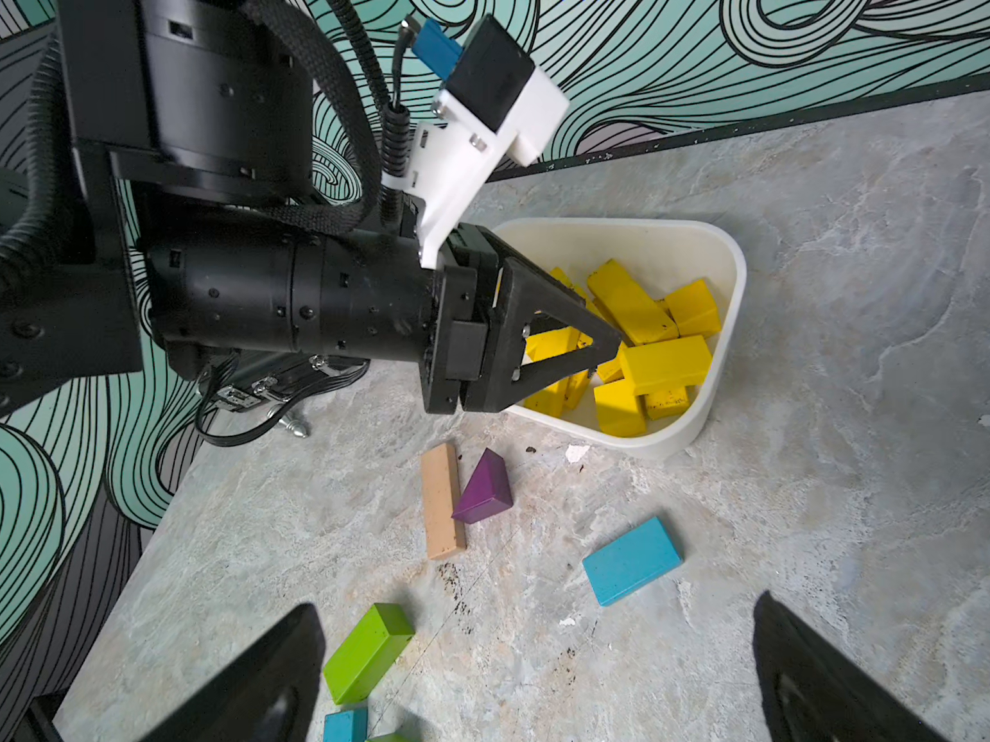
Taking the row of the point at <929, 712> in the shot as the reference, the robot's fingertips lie above it.
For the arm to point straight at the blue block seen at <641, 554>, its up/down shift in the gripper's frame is 13 cm down.
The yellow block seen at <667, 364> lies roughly 24 cm from the fingertips.
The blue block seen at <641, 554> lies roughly 21 cm from the fingertips.
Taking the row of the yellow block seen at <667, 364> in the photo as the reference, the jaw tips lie below it.
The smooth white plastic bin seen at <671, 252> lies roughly 30 cm from the fingertips.
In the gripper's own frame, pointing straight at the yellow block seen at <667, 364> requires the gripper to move down.
